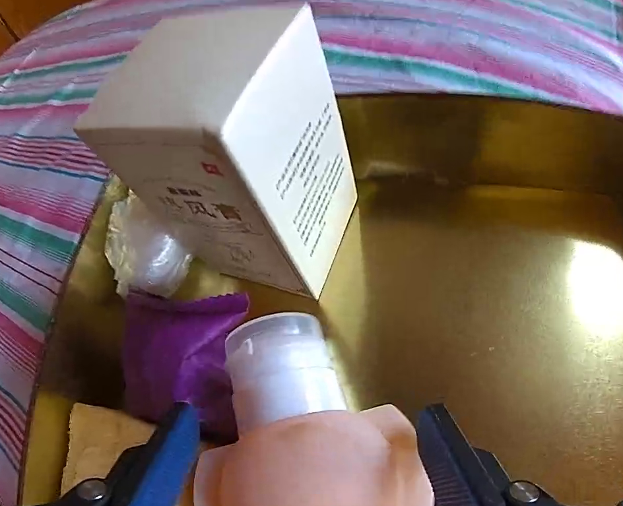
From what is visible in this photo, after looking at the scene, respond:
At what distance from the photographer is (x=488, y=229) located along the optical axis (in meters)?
0.169

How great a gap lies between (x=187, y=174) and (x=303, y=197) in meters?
0.037

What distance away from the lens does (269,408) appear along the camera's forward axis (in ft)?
0.363

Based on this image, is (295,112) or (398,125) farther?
(398,125)

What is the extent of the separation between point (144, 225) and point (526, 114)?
0.162 meters

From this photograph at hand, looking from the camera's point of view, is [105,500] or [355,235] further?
[355,235]

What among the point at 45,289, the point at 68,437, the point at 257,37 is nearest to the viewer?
the point at 257,37

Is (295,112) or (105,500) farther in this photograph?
(295,112)

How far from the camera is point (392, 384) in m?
0.147

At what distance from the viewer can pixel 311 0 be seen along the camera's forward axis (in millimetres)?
290

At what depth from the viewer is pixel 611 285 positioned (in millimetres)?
146

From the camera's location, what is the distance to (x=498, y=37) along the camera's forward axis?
0.232 meters

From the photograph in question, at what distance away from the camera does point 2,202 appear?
27.0cm

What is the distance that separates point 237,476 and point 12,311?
207 mm

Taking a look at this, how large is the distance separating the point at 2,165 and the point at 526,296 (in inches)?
16.56

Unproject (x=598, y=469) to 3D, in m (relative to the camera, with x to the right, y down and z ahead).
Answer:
(0.115, 0.081, 0.113)

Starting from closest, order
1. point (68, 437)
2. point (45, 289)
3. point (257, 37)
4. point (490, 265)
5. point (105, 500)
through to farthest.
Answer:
point (105, 500), point (257, 37), point (68, 437), point (490, 265), point (45, 289)

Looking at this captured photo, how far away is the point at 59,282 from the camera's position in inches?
8.29

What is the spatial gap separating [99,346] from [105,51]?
13.16 inches

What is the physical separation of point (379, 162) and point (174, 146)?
0.115 meters

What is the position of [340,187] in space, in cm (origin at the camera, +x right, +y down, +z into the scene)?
(1.1, -2.5, 15.0)

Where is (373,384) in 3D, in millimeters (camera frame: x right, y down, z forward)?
(24, 50, 148)

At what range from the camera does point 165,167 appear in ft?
0.321
